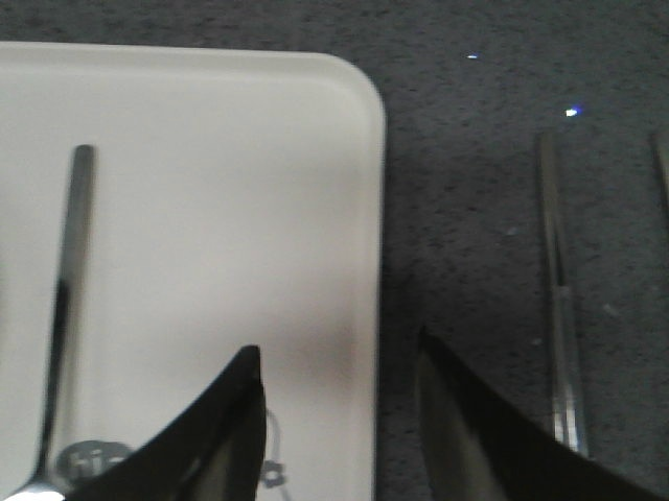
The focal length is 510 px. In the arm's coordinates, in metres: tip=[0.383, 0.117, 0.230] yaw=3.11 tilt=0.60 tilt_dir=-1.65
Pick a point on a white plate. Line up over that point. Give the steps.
White plate: at (235, 232)
Going straight down, the gripper lands at: (335, 371)
Offset right in the picture ≈ -0.045 m
Offset up in the picture ≈ 0.063 m
Picture right, in the arm's axes = (cos(yaw), sin(yaw)) = (cos(3.11), sin(3.11)) = (-1.000, 0.032)
Picture up, in the arm's axes = (-sin(yaw), cos(yaw)) = (-0.032, -1.000)
Move = offset right · picture right + offset up · picture up = -0.045 · (-1.000, 0.032) + 0.063 · (-0.032, -1.000) = (0.043, -0.064) m
Goal = tip + move = (0.383, 0.117) + (0.043, -0.064) = (0.426, 0.053) m
Distance to move = √(0.043² + (-0.064)²) = 0.077 m
Lined up already (within 0.02 m)? 0.077 ≥ 0.02, so no
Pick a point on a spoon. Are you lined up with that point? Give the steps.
Spoon: at (38, 485)
Going straight down, the gripper lands at: (335, 371)
Offset right in the picture ≈ -0.121 m
Offset up in the picture ≈ -0.043 m
Picture right, in the arm's axes = (cos(yaw), sin(yaw)) = (cos(3.11), sin(3.11)) = (-1.000, 0.032)
Picture up, in the arm's axes = (-sin(yaw), cos(yaw)) = (-0.032, -1.000)
Move = offset right · picture right + offset up · picture up = -0.121 · (-1.000, 0.032) + (-0.043) · (-0.032, -1.000) = (0.122, 0.039) m
Goal = tip + move = (0.383, 0.117) + (0.122, 0.039) = (0.505, 0.156) m
Distance to move = √(0.122² + 0.039²) = 0.128 m
Lined up (within 0.02 m)? 0.128 ≥ 0.02, so no
